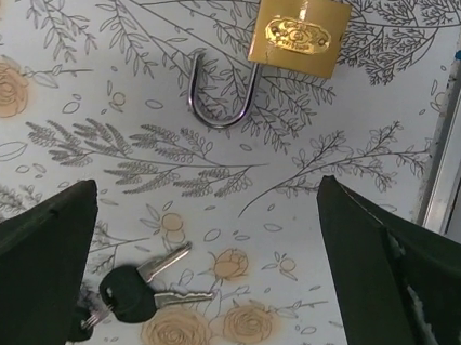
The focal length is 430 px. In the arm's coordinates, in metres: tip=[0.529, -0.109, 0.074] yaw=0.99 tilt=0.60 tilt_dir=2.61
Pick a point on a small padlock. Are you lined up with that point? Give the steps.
Small padlock: pixel (301, 26)
Where the gripper would land if it went straight down: (212, 143)
Error right in the picture ≈ 0.037 m
Error up in the picture ≈ 0.054 m
Picture right, in the arm's axes = (cos(yaw), sin(yaw)) = (cos(0.99), sin(0.99)) = (0.549, 0.836)
Picture up, in the arm's axes = (-sin(yaw), cos(yaw)) = (-0.836, 0.549)
Move = error right × picture right + error up × picture up = 0.037 × (0.549, 0.836) + 0.054 × (-0.836, 0.549) = (-0.025, 0.061) m
Target = tip + move = (0.529, -0.109) + (-0.025, 0.061) = (0.504, -0.048) m
Length of the move = √((-0.025)² + 0.061²) = 0.066 m
Lined up (within 0.02 m)? 0.066 ≥ 0.02, so no
